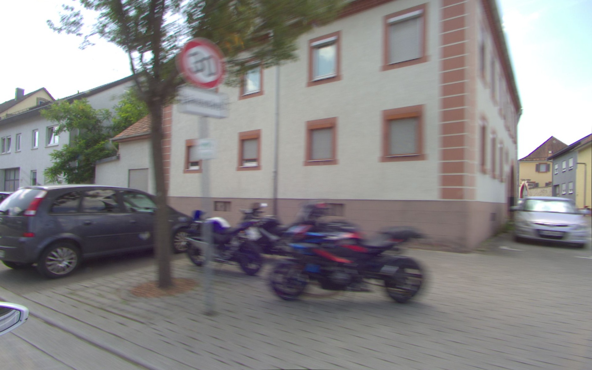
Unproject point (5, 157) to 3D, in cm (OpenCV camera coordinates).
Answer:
(-2483, -272, 2582)

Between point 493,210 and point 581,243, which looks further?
point 493,210

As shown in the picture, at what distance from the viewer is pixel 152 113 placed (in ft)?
15.7

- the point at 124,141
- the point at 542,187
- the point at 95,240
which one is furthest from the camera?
the point at 542,187

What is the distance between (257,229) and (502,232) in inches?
434

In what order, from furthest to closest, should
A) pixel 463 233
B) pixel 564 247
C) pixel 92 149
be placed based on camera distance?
pixel 92 149
pixel 564 247
pixel 463 233

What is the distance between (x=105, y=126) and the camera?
21419 millimetres

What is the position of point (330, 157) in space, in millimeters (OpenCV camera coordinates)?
(1085, -1019, 9757)

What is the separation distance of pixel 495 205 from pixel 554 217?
6.89 feet

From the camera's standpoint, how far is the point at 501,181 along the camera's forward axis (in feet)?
39.7

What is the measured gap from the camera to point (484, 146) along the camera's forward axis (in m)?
9.48

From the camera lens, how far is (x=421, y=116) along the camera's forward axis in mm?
8201

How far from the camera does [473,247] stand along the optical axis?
309 inches

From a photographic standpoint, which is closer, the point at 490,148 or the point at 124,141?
the point at 490,148

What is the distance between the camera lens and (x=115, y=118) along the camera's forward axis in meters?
19.4

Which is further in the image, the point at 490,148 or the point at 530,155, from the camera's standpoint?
the point at 530,155

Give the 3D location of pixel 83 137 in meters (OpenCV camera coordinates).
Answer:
(-12.49, -3.00, 17.75)

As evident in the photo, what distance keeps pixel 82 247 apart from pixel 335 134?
711 cm

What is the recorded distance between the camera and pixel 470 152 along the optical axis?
7592 mm

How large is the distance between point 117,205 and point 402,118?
7369 mm

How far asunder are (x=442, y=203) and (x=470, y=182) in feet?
2.73

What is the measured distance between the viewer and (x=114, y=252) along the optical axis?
612 centimetres

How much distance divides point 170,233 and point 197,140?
29.8 ft
